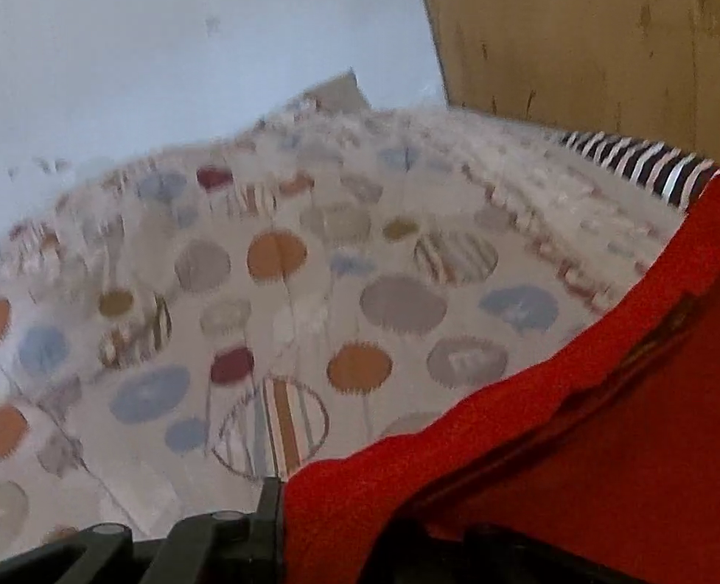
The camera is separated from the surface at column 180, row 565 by 8cm.
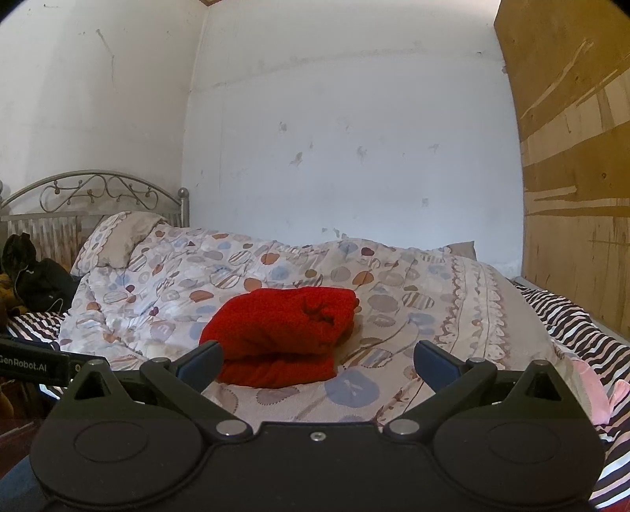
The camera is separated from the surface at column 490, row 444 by 5cm.
